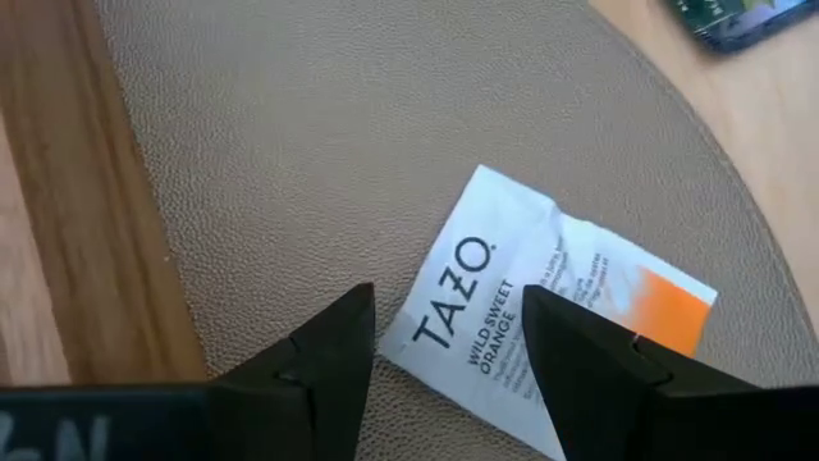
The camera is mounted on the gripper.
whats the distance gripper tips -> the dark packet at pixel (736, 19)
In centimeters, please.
14.7 centimetres
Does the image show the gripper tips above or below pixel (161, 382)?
above
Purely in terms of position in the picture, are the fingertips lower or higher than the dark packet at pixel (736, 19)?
lower
